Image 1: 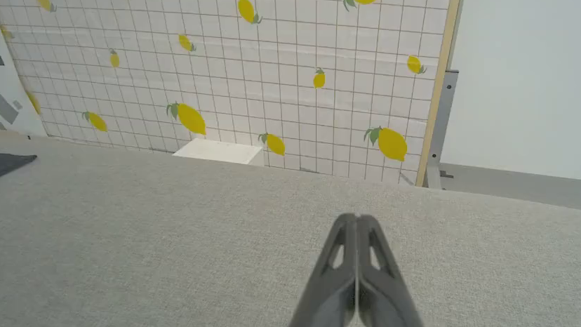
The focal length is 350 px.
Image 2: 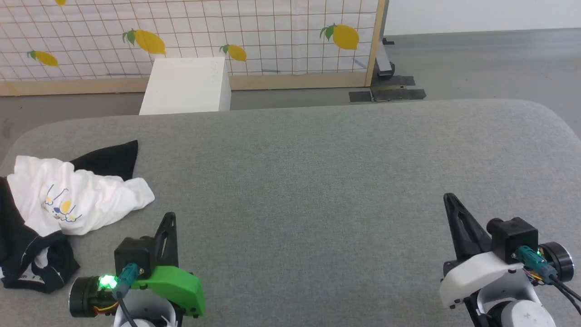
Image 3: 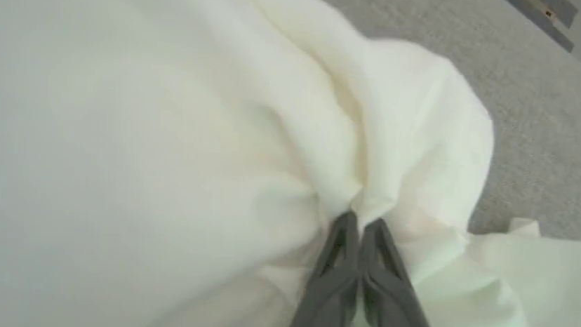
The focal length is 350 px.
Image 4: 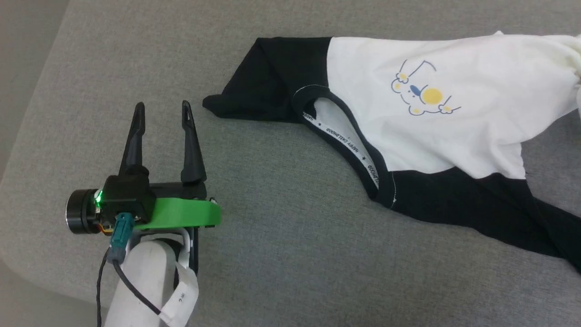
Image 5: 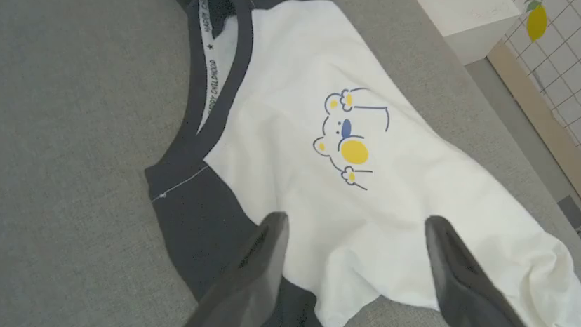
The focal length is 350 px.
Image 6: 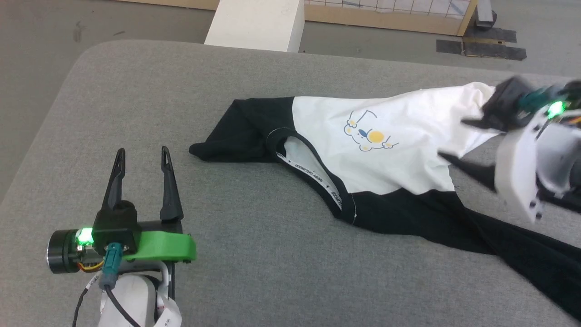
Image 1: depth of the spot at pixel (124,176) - 48.5cm.
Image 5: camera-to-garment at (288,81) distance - 29.9cm.
